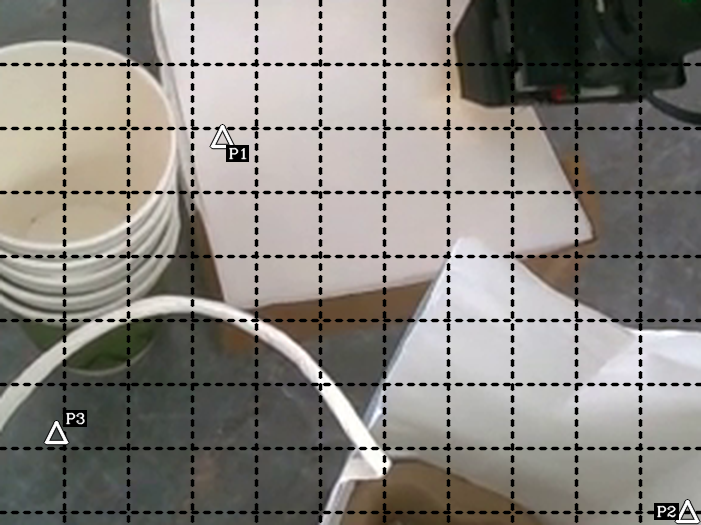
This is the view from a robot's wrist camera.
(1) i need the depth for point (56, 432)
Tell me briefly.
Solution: It's roughly 0.480 m from the lens.
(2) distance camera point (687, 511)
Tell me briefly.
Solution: Approximately 0.303 m.
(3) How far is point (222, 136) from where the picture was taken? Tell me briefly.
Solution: Maybe 0.514 m.
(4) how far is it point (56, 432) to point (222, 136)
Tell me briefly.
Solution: Best guess: 0.173 m.
